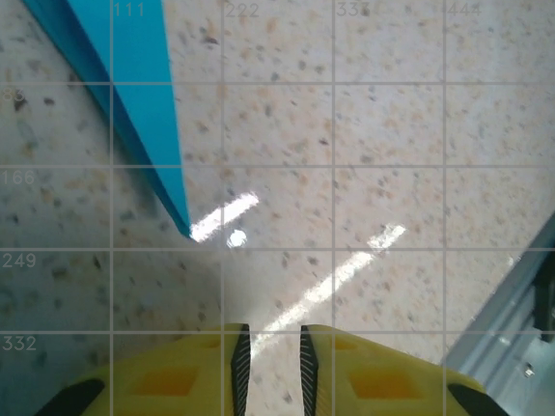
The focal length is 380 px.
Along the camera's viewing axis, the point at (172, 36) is 3 in out.
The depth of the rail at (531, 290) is 11 in.
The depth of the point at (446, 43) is 6 in.
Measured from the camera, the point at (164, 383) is 3 in away.
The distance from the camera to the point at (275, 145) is 4 in.
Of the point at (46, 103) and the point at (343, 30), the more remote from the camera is the point at (343, 30).
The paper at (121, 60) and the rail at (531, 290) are 12 in apart.
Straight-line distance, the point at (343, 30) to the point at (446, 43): 2 in.
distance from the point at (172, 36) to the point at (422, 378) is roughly 3 in
